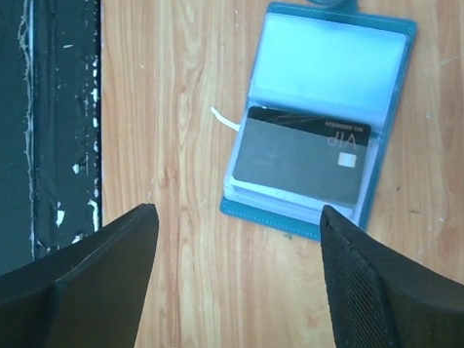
how long the black VIP card in real life -> Roughly 84 mm at its longest.
Would a ruler show the black VIP card as wider than 30 mm? Answer yes or no. -> Yes
How far into the scene is the black VIP card, counting from the camera? -> Maybe 284 mm.
Looking at this photo, what's the depth of the card holder? -> Around 284 mm.
